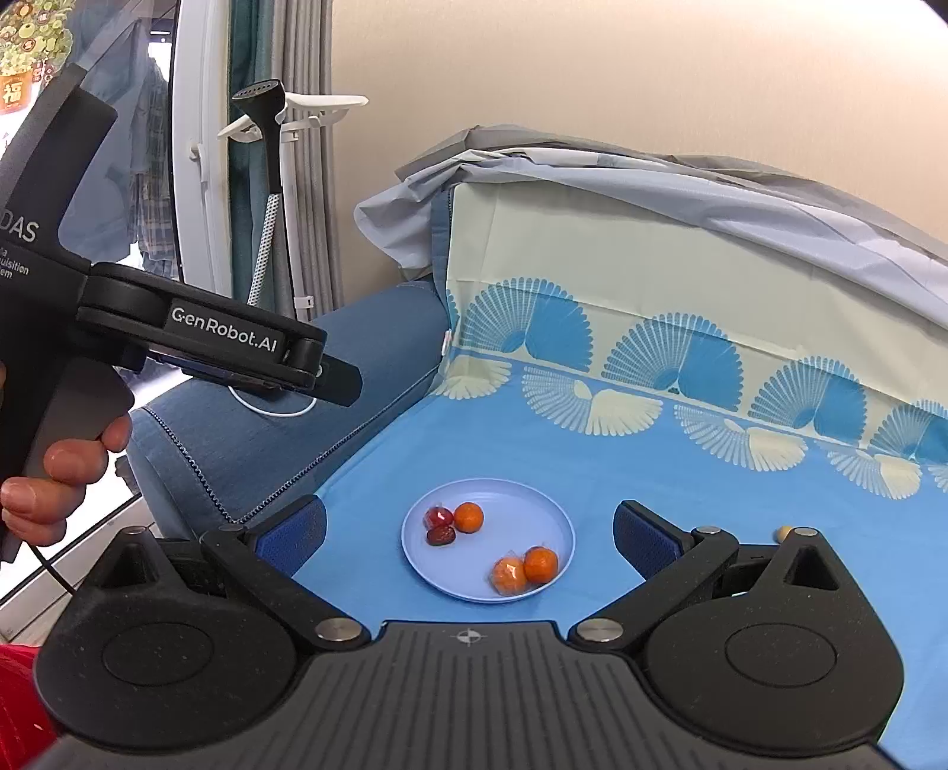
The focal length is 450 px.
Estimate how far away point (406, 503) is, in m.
0.568
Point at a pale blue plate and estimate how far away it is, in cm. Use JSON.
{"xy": [521, 519], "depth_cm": 53.6}
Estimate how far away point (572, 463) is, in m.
0.655
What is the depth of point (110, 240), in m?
1.377
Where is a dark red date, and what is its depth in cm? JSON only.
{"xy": [439, 536], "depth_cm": 49.5}
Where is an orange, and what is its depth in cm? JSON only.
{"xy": [541, 565], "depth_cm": 42.8}
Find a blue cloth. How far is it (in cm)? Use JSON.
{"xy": [492, 437], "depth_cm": 71.8}
